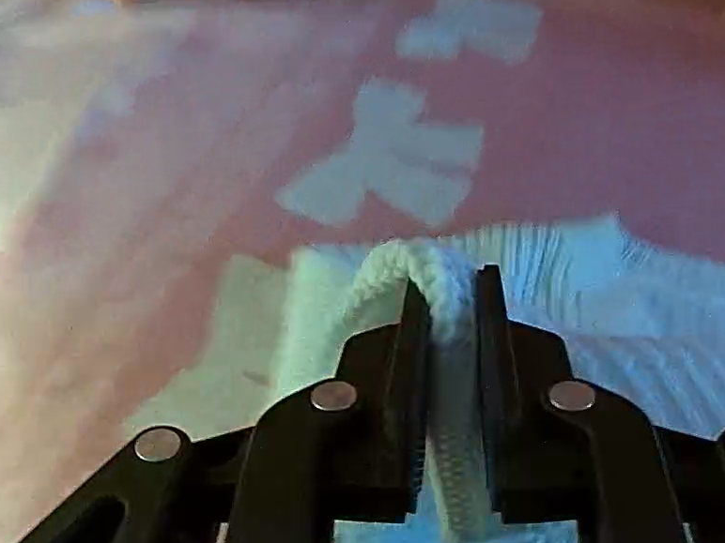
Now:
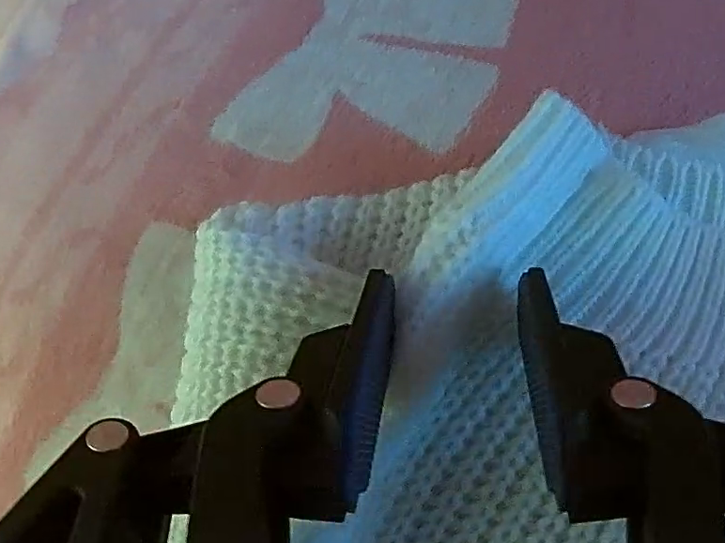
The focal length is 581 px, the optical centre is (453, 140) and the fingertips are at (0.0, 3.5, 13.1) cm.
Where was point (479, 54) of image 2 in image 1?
[460, 170]
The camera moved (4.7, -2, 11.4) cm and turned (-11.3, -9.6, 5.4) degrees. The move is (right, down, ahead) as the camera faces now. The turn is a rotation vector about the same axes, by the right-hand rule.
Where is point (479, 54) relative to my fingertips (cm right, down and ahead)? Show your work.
In image 1: (460, 170)
Lens distortion: small
With the camera's turn undone = (460, 170) rotated by (11.3, 9.6, -5.4) degrees = (557, 49)
Parallax in x = 557 - 479 = 78 px
Pixels from centre = 557 - 453 = 104 px
Depth = (focal length · move right - pixels from centre · move ahead) / parallax = (581 · 4.7 - 104 · 11.4) / 78 = (2730.7 - 1185.6) / 78 = 1545.1 / 78 = 19.8 cm
Right of the camera = (x - centre x) · depth / focal length = (479 - 453) · 19.8 / 581 = 0.9 cm
Down from the camera = (y - centre y) · depth / focal length = (54 - 140) · 19.8 / 581 = -2.9 cm
From the fingertips = (right, down, depth) - fingertips = (0.9, -2.9, 19.8) - (0.0, 3.5, 13.1) = (0.9, -6.4, 6.7) cm
Between the fingers? no
